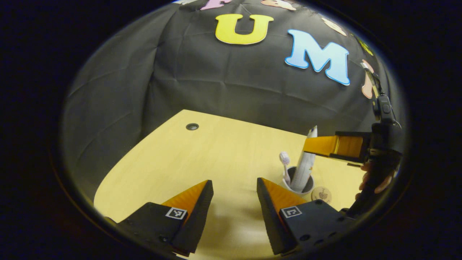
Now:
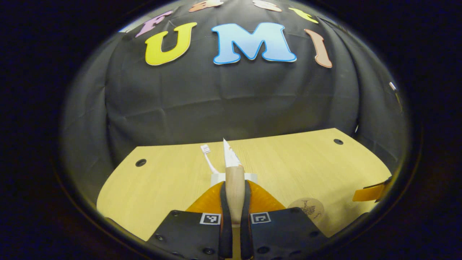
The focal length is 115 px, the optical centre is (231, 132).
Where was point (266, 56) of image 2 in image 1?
[328, 73]
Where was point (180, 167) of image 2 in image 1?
[238, 140]
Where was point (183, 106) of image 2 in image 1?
[247, 88]
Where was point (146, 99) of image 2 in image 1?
[209, 69]
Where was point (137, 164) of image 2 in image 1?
[187, 127]
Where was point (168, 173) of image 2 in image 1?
[226, 143]
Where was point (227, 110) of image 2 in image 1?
[283, 104]
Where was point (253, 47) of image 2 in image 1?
[320, 62]
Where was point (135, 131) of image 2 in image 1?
[186, 95]
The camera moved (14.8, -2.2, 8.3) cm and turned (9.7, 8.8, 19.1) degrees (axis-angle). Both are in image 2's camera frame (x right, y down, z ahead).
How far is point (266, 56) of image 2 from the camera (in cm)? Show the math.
Match in image 1: (328, 73)
Lens distortion: too large to triangulate
Estimated depth ≈ 40.4 cm
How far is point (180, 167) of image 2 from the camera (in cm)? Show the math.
Match in image 1: (238, 140)
Lens distortion: too large to triangulate
Estimated depth ≈ 33.4 cm
